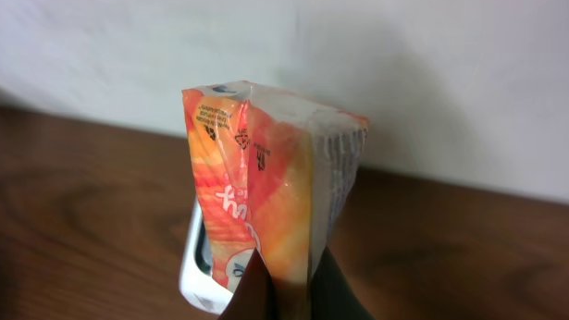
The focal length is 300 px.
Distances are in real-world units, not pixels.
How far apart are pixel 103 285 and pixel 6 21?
0.250 m

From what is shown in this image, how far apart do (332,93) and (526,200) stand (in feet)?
0.796

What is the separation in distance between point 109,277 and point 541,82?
0.381m

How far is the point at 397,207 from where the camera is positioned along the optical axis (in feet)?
1.019

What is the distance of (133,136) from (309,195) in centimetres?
35.8

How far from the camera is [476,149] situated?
265 mm

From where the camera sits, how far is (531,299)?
0.866ft

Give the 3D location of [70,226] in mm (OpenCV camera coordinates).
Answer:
(-222, 69, 309)

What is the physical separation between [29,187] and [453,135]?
0.442 m

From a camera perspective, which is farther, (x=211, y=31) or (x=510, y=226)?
(x=510, y=226)

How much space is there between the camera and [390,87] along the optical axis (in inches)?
8.91

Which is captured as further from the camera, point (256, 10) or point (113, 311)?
point (113, 311)

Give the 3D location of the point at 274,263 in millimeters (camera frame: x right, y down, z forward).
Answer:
(-2, 25, 72)

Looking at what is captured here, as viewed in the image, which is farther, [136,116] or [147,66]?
[136,116]

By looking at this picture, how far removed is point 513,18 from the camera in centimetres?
16.4

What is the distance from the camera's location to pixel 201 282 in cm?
22.0

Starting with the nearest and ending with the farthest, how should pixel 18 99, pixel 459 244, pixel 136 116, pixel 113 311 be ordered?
1. pixel 113 311
2. pixel 459 244
3. pixel 136 116
4. pixel 18 99

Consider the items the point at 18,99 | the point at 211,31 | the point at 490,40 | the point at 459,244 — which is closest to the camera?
the point at 490,40

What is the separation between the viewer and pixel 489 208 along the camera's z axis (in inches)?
12.10

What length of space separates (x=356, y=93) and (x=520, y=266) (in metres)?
0.226

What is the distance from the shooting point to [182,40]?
23.2cm

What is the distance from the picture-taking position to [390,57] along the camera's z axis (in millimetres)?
204

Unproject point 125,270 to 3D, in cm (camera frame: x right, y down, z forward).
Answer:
(-15.2, 10.6, 28.5)
